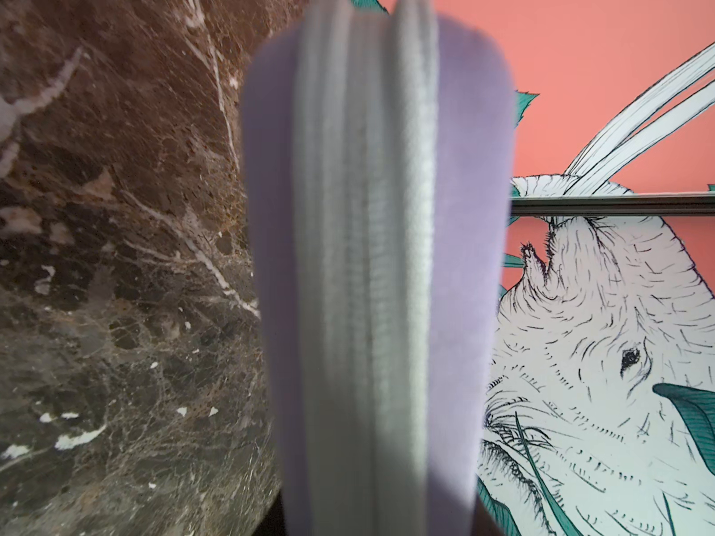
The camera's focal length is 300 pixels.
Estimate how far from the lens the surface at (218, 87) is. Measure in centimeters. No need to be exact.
22 centimeters
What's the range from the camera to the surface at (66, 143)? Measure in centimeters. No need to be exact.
15 centimeters
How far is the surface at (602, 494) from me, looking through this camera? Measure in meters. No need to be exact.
0.53 meters
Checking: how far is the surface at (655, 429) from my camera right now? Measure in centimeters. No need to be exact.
53 centimeters
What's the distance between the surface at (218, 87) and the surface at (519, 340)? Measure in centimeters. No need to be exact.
70 centimeters
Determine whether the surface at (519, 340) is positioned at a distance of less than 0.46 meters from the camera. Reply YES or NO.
NO
